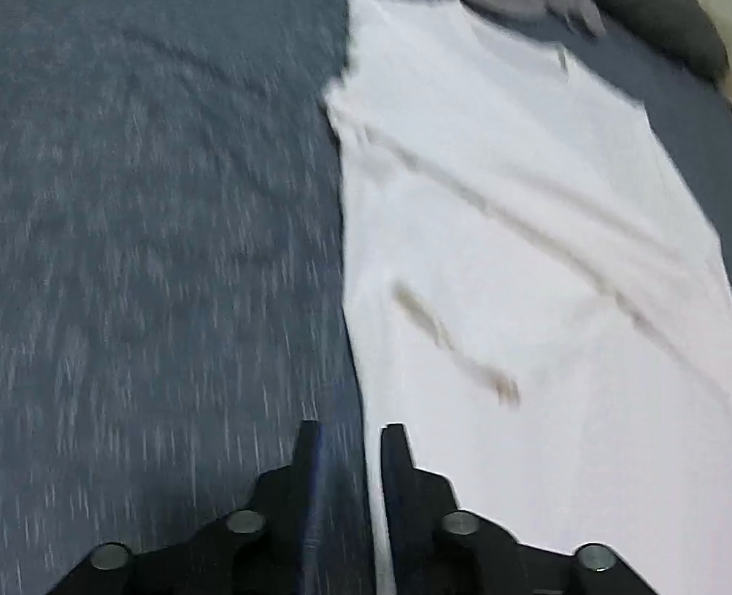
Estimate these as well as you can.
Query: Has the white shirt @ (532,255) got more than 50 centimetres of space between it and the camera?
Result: no
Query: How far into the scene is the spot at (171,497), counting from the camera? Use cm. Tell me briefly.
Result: The spot at (171,497) is at a depth of 15.6 centimetres.
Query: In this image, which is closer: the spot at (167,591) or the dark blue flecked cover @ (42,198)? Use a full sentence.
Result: Between the spot at (167,591) and the dark blue flecked cover @ (42,198), the one more in the foreground is the spot at (167,591).
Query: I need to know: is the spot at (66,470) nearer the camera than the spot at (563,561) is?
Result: no
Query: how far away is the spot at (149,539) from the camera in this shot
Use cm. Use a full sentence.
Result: The z-distance from the camera to the spot at (149,539) is 14.4 centimetres.
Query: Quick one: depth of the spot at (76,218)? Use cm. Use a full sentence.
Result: By my estimate, the spot at (76,218) is 19.4 centimetres from the camera.
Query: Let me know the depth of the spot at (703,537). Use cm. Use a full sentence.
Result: In camera coordinates, the spot at (703,537) has a depth of 24.2 centimetres.
